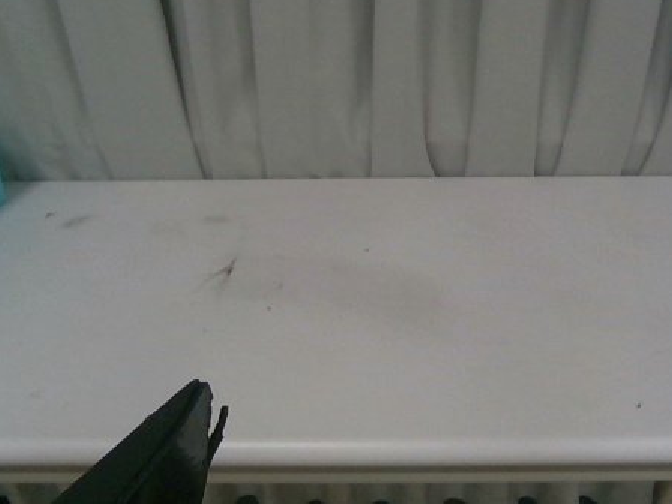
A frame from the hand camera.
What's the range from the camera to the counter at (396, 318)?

roughly 53.7 centimetres

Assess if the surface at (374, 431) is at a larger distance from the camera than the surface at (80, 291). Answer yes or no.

no

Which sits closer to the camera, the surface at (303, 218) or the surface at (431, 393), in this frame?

the surface at (431, 393)

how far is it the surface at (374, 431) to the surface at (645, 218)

roughly 45.3 centimetres

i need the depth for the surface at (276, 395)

roughly 47.0 centimetres

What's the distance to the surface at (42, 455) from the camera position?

roughly 43.5 centimetres

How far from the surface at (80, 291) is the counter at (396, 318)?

roughly 31.1 centimetres

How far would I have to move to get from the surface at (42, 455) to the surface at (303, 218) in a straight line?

roughly 36.0 centimetres

